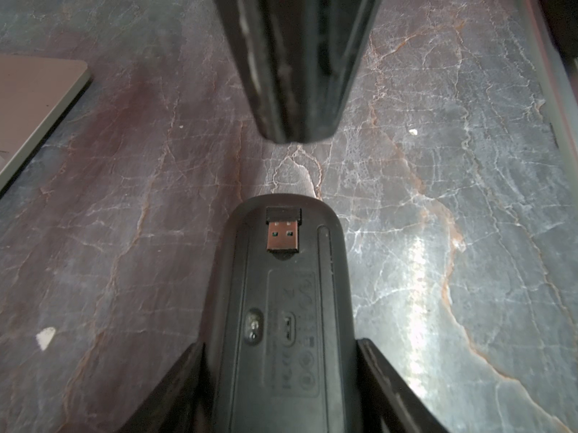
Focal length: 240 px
The spot at 564,121 — depth?
14.8 cm.
Give me the direct distance from the spot at 557,158 to the spot at 275,335.
17.4 cm.
Quick one: depth of the spot at 176,112?
16.4 cm.
Depth reading at the spot at 275,335?
7.7 cm.
